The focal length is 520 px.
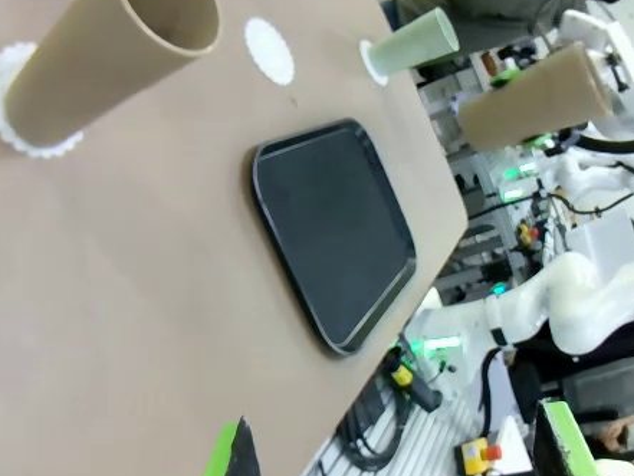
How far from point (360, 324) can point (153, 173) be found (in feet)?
1.004

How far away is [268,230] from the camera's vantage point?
539 mm

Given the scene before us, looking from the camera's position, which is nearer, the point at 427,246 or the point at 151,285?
the point at 151,285

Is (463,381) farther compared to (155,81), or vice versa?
(463,381)

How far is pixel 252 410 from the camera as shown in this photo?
450 millimetres

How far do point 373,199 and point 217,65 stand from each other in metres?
0.304

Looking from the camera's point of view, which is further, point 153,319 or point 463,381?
point 463,381

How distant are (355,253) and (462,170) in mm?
2105

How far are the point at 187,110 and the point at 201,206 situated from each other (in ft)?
0.339

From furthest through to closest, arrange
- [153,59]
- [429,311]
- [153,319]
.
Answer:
[429,311] → [153,319] → [153,59]

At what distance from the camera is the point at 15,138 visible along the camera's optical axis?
1.101 feet

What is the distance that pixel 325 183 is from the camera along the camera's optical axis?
2.138 ft

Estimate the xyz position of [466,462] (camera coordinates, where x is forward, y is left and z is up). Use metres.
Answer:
(1.050, -0.325, -0.498)

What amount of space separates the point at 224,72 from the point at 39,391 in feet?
1.286

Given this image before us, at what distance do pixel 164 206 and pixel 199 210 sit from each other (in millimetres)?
38

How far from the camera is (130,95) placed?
11.76 inches

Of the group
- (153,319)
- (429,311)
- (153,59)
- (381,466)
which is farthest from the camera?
(429,311)

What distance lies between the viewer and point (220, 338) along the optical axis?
45.1 centimetres

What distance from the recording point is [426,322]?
1.102 m

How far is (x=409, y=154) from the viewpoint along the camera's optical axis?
0.922 metres

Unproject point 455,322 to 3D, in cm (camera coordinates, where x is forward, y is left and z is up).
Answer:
(104.8, -28.5, -17.7)

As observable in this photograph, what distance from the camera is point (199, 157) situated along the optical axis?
49.1 cm

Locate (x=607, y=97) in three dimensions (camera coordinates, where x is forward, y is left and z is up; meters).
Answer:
(0.499, -0.317, 0.157)
